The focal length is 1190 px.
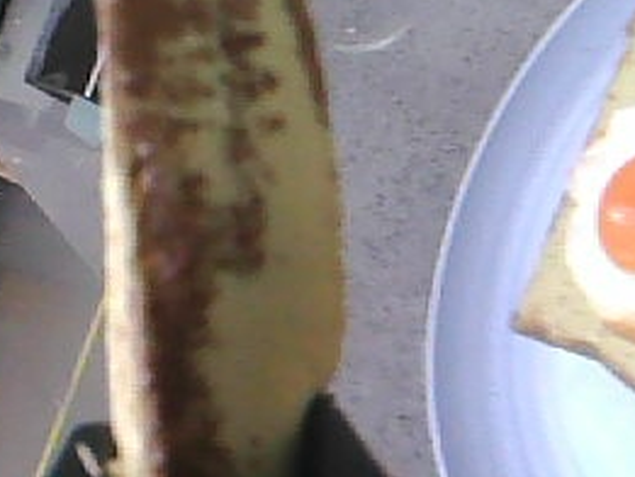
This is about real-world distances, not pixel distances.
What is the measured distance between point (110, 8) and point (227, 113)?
0.013m

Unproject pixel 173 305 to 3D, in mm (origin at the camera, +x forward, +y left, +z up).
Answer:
(91, 11, -5)

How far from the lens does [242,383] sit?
9.4cm

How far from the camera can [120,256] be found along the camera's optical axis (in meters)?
0.093

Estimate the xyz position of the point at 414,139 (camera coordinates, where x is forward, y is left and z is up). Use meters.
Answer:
(0.540, -0.043, 0.044)

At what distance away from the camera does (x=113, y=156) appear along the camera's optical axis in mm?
93

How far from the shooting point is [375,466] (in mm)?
101

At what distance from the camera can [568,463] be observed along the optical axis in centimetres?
38.9

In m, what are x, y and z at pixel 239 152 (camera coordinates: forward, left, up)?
(0.096, 0.006, 0.007)

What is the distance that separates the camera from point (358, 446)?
105mm

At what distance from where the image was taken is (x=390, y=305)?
513 millimetres

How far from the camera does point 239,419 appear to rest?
94 mm

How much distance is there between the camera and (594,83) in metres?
0.416

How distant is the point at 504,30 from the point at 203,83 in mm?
423
